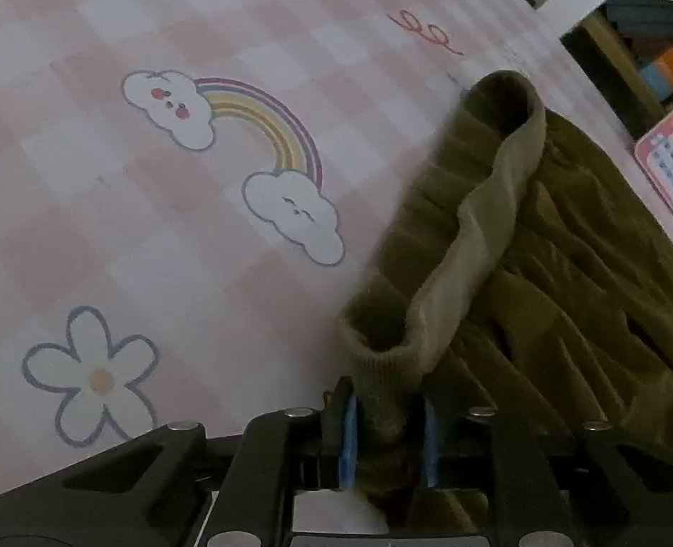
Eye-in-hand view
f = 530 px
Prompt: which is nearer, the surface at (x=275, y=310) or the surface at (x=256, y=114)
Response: surface at (x=275, y=310)

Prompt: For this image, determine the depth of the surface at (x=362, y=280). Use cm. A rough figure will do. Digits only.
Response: 20

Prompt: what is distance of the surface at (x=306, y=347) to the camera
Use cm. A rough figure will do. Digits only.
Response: 17

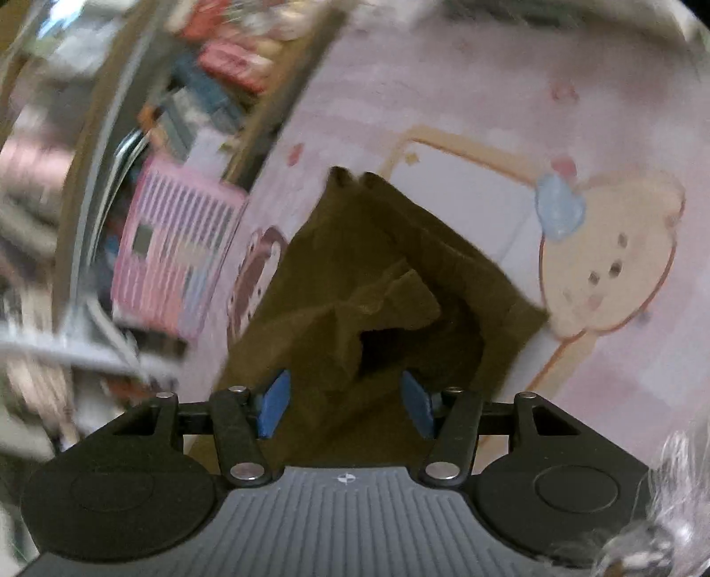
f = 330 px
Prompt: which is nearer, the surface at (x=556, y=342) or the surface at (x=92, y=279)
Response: surface at (x=556, y=342)

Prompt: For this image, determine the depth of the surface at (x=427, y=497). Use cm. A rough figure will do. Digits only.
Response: 5

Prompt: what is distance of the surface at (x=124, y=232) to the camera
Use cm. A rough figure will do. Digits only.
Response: 52

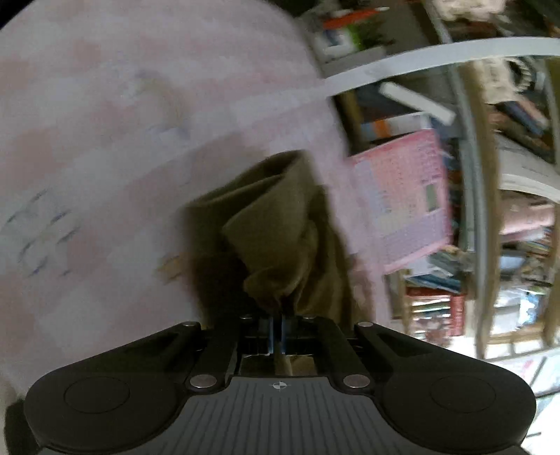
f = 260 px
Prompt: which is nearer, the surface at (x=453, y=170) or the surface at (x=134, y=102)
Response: surface at (x=134, y=102)

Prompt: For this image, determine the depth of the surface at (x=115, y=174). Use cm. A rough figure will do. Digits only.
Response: 11

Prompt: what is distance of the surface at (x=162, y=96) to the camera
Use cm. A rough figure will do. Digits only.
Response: 14

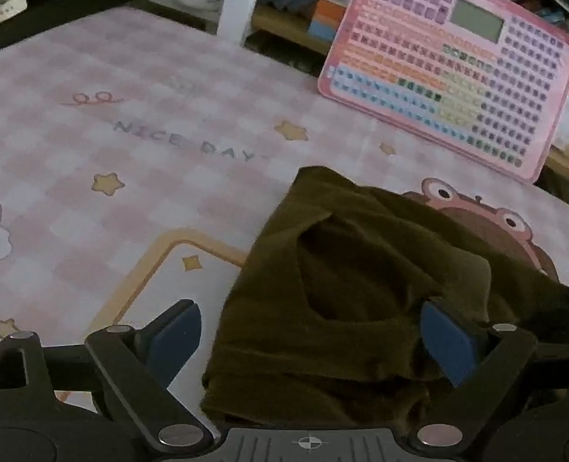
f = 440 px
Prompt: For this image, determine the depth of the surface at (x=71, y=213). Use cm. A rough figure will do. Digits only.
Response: 29

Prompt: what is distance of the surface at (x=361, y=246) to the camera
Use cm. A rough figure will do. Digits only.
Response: 26

